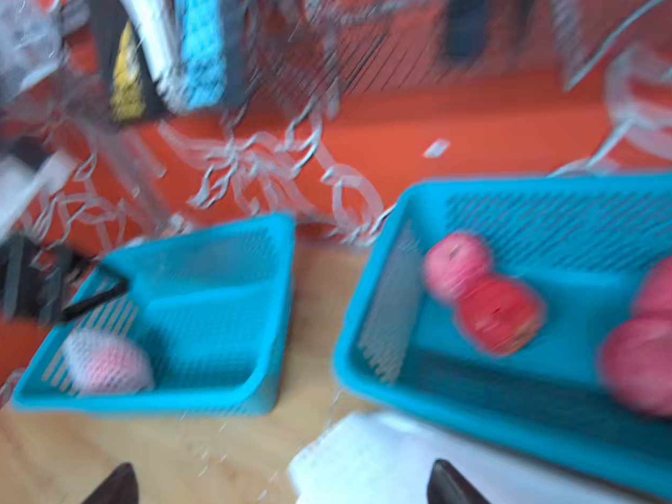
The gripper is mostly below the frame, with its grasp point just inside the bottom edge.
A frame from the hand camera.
Tell me how far into the scene the basket seen at (578, 235) sits, measured from the camera. No need to be exact. -> 37 centimeters, roughly.
Looking at the gripper, is the basket seen at (578, 235) off to its left or its right? -> Right, as far as I can tell.
